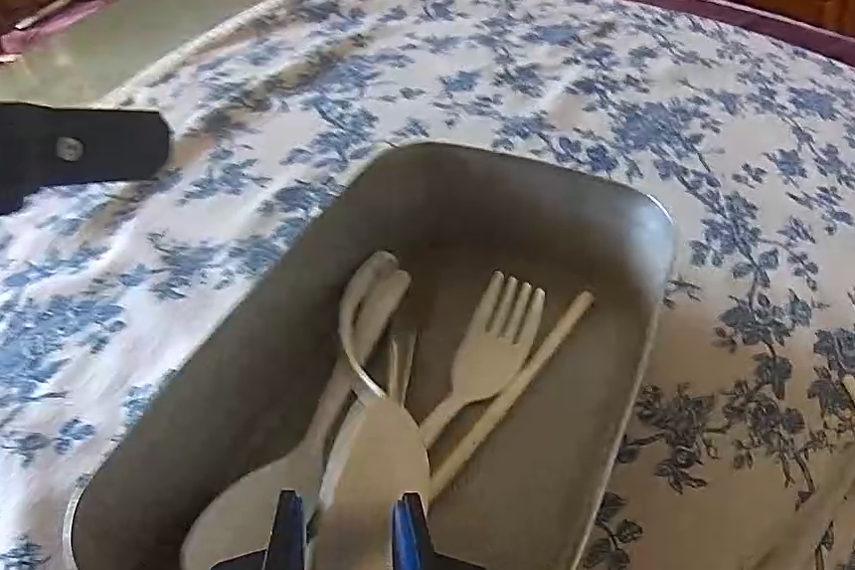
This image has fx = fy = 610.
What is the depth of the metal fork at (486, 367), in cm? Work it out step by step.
Actual size: about 2.3 cm
Edge pixels: (455, 353), (510, 379)
Apparent size = sqrt((510 - 455)^2 + (379 - 353)^2) = 61 px
Depth = focal length * actual size / apparent size = 610 * 2.3 / 61 = 23.0 cm
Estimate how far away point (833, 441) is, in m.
0.18
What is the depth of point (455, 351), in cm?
23.4
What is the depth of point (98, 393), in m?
0.25
